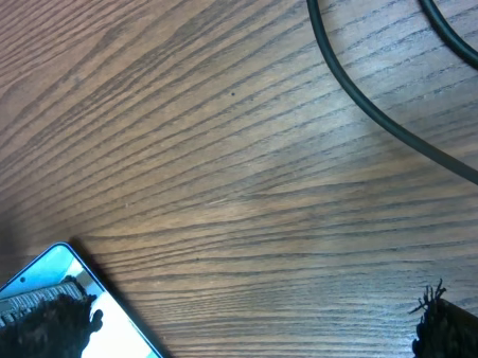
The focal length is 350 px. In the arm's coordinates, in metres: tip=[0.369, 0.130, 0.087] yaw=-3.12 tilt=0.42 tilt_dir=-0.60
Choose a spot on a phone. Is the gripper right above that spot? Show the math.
Phone: pixel (125, 355)
Spot straight below the gripper: (319, 222)
Error right in the image: about -0.133 m
Error up in the image: about -0.111 m
Image right, in the arm's axes = (cos(yaw), sin(yaw)) = (cos(-3.12), sin(-3.12)) = (-1.000, -0.022)
Image up, in the arm's axes = (-sin(yaw), cos(yaw)) = (0.022, -1.000)
Move = error right * image right + error up * image up = -0.133 * (-1.000, -0.022) + (-0.111) * (0.022, -1.000) = (0.131, 0.114) m
Target = tip + move = (0.369, 0.130) + (0.131, 0.114) = (0.500, 0.244) m
Length of the move = sqrt(0.131^2 + 0.114^2) = 0.174 m
Lined up (within 0.02 m)? 0.174 >= 0.02, so no
